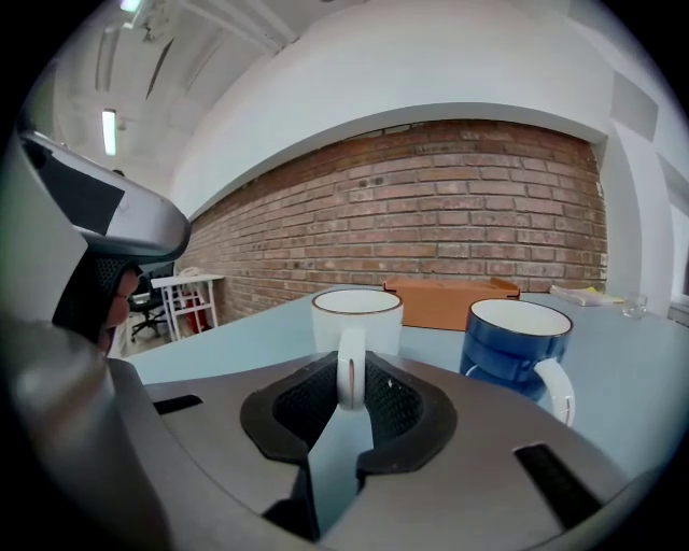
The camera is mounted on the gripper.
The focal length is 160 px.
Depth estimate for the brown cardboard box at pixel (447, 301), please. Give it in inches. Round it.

9 in

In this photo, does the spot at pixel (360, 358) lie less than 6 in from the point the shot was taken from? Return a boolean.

true

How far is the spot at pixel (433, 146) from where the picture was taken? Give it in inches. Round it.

19 in

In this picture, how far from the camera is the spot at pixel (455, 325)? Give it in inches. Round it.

9 in

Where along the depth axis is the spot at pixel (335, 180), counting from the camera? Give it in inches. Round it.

27 in

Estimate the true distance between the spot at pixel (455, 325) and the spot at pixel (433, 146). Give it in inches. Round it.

26 in

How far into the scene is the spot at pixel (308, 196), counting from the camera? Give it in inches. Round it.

30 in

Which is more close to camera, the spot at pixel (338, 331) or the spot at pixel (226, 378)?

the spot at pixel (226, 378)

